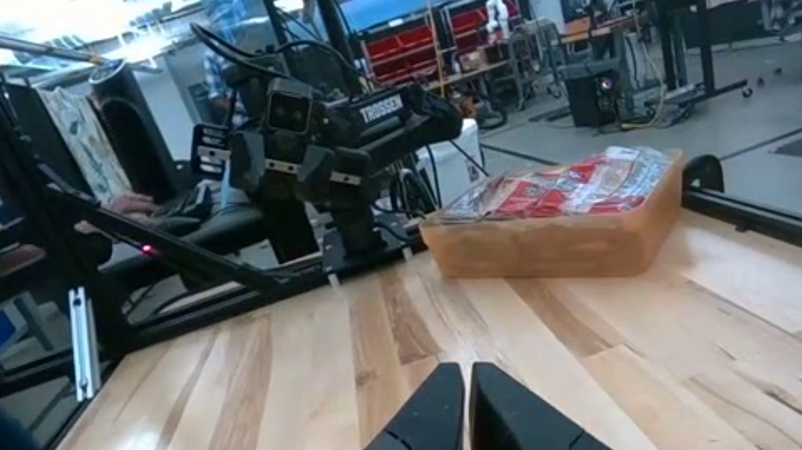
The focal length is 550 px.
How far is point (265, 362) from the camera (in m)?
0.608
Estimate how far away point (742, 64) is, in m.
4.673
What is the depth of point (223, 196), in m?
1.276
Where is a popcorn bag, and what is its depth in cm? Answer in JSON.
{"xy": [563, 221], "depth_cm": 54.4}
